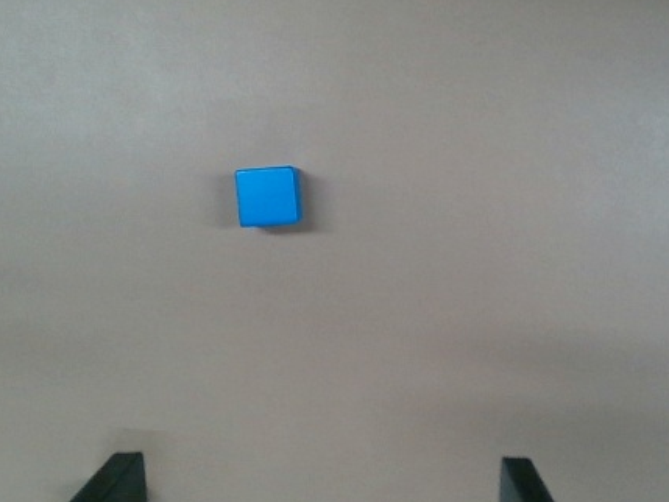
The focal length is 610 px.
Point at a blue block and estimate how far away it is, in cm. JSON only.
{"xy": [269, 201], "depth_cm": 51.8}
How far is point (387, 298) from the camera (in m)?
0.57
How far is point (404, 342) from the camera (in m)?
0.58
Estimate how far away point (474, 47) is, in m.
0.55
